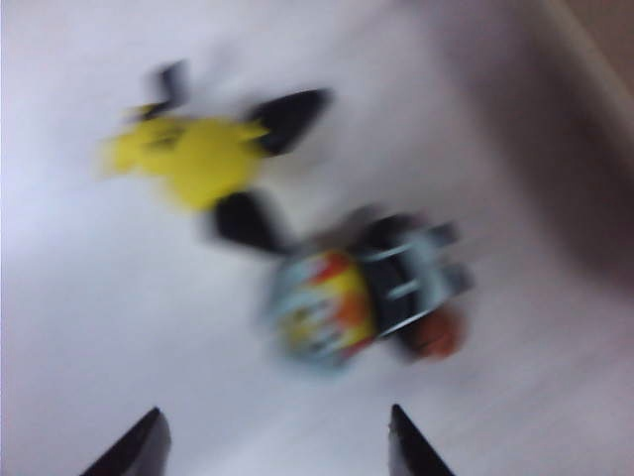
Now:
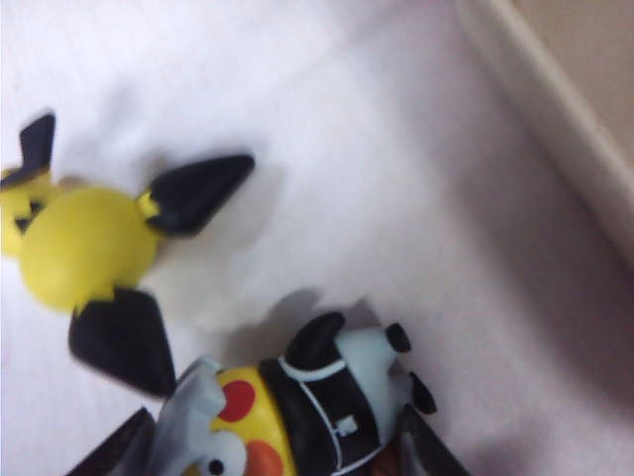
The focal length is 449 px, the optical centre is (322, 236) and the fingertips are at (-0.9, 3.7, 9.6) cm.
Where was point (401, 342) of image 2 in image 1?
[449, 236]
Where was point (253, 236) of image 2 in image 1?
[327, 157]
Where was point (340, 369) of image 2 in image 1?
[406, 249]
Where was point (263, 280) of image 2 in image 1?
[336, 192]
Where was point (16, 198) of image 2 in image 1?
[160, 125]
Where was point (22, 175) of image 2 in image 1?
[161, 108]
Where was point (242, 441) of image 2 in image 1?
[340, 289]
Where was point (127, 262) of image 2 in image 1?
[244, 172]
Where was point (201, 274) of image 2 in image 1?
[289, 188]
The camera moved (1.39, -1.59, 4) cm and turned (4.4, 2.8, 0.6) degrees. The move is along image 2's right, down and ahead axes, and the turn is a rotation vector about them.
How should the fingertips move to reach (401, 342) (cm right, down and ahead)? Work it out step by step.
In image 1: (449, 236)
Lens distortion: small
Corrected for the turn = (449, 236) rotated by (-4.4, -2.8, -0.6) degrees = (426, 269)
Parallax in y = 269 - 342 = -73 px
Pixels from centre = 269 - 236 = 33 px
Depth = (focal length * move down - pixels from centre * move ahead) / parallax = (449 * (-1.59) - 33 * 4) / (-73) = (-713.91 - 132) / (-73) = -845.91 / (-73) = 11.6 cm
Right of the camera = (x - centre x) * depth / focal length = (401 - 322) * 11.6 / 449 = 2.0 cm
Down from the camera = (y - centre y) * depth / focal length = (342 - 236) * 11.6 / 449 = 2.7 cm
From the fingertips = (right, down, depth) - fingertips = (2.0, 2.7, 11.6) - (-0.9, 3.7, 9.6) = (2.9, -1.0, 2.0) cm
Between the fingers? no
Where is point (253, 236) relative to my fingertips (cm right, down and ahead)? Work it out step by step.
In image 1: (327, 157)
Lens distortion: small
Corrected for the turn = (327, 157) rotated by (-4.4, -2.8, -0.6) degrees = (304, 192)
Parallax in x = 304 - 253 = 51 px
Pixels from centre = 304 - 322 = -18 px
Depth = (focal length * move right - pixels from centre * move ahead) / parallax = (449 * 1.39 - (-18) * 4) / 51 = (624.11 - (-72)) / 51 = 696.11 / 51 = 13.6 cm
Right of the camera = (x - centre x) * depth / focal length = (253 - 322) * 13.6 / 449 = -2.1 cm
Down from the camera = (y - centre y) * depth / focal length = (236 - 236) * 13.6 / 449 = 0.0 cm
From the fingertips = (right, down, depth) - fingertips = (-2.1, 0.0, 13.6) - (-0.9, 3.7, 9.6) = (-1.2, -3.7, 4.0) cm
Between the fingers? no
